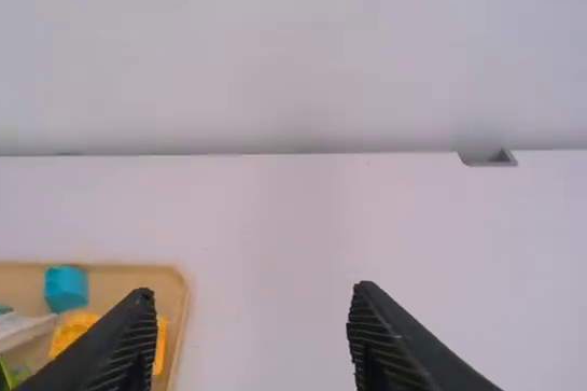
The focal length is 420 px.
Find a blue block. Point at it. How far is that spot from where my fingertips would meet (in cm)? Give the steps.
Where the fingertips would meet: at (253, 307), depth: about 9.5 cm
Blue block: at (66, 290), depth: about 38.8 cm
Ahead = object depth - fingertip depth = 38.8 - 9.5 = 29.3 cm
Right of the fingertips: about -17.3 cm
Down from the fingertips: about 9.1 cm
Distance = sqrt(ahead^2 + right^2 + down^2) = sqrt(29.3^2 + (-17.3)^2 + 9.1^2) = 35.2 cm
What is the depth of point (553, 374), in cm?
33.2
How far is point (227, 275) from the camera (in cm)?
42.3
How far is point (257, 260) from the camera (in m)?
0.436
